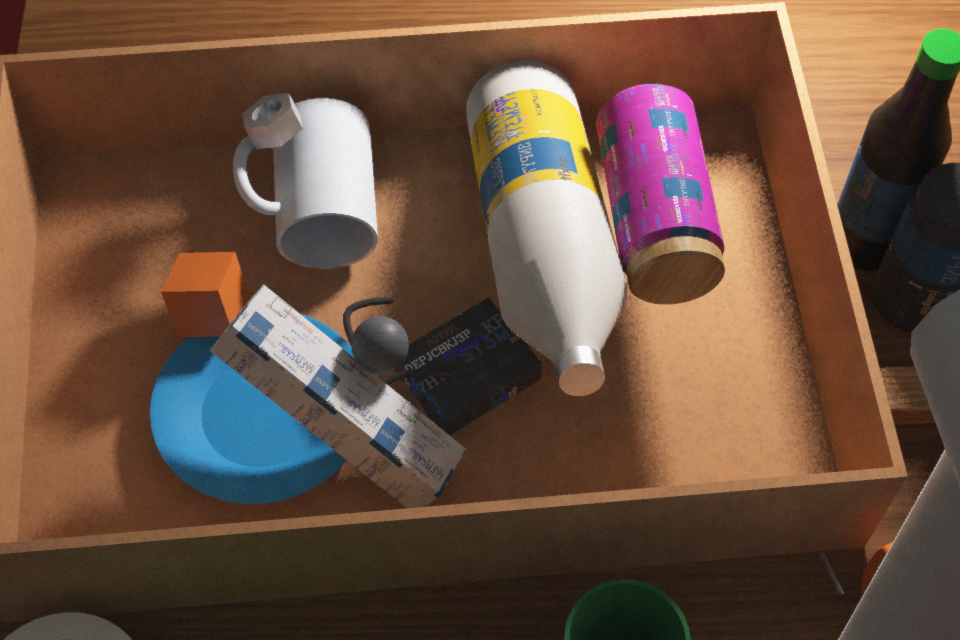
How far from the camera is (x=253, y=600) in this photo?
3.415 ft

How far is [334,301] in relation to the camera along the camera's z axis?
1160mm

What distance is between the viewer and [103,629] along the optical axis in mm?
981

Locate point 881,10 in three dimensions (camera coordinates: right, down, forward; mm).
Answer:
(350, -270, 1317)

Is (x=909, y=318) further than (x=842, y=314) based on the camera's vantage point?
Yes

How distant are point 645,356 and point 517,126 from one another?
19.7 cm

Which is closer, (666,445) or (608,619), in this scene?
(608,619)

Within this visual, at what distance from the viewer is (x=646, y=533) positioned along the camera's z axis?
3.292 feet

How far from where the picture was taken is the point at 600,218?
41.30 inches

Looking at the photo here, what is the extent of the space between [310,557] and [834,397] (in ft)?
1.28

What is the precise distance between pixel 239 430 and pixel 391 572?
166 mm

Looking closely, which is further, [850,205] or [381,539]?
[850,205]

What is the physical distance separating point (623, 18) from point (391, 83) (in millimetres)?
188

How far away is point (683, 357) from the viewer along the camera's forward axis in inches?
44.79

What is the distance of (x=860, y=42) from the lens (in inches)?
51.13

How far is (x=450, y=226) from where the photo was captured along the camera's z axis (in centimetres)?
119.6

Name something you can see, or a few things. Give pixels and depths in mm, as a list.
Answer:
- block (204, 293): 1087 mm
- bottle (899, 150): 1058 mm

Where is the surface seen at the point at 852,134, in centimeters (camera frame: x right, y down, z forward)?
(30.8, -15.3, 124.9)
